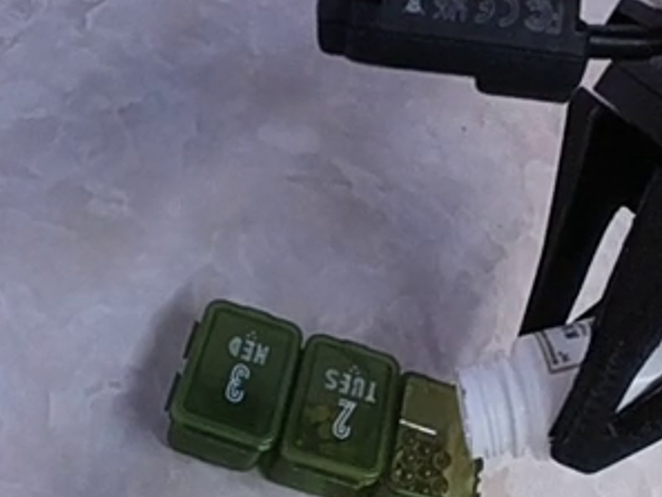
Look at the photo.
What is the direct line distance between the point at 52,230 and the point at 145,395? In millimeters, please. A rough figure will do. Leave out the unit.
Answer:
65
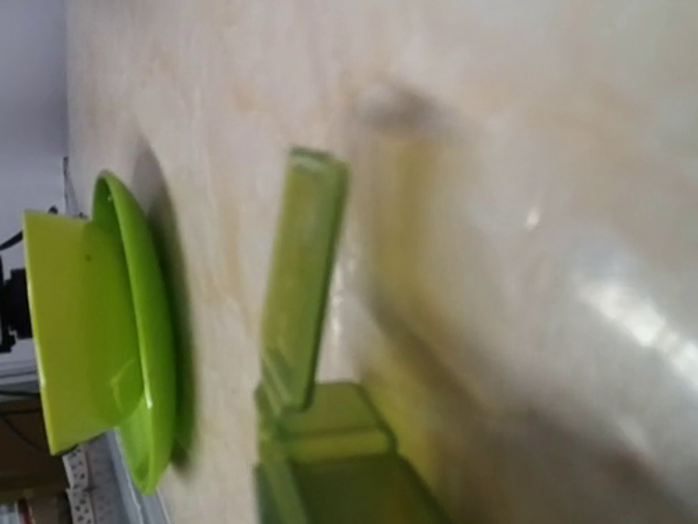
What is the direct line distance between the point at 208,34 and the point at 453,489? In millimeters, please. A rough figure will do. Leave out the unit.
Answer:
154
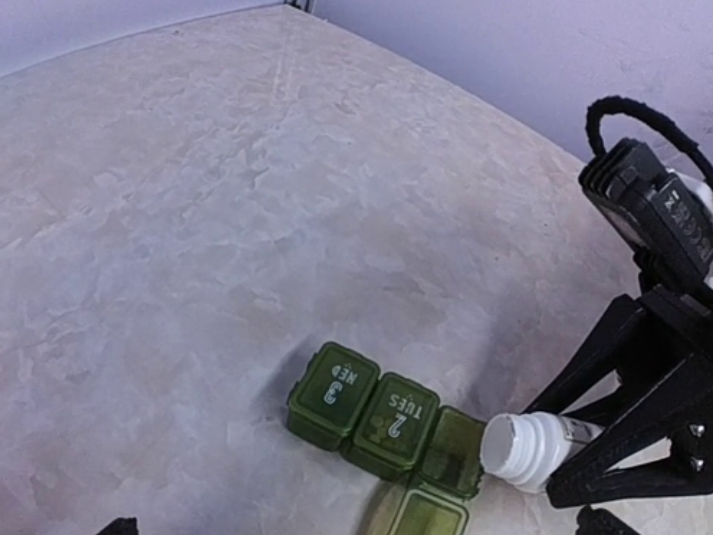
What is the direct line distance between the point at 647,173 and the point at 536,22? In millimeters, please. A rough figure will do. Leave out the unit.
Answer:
480
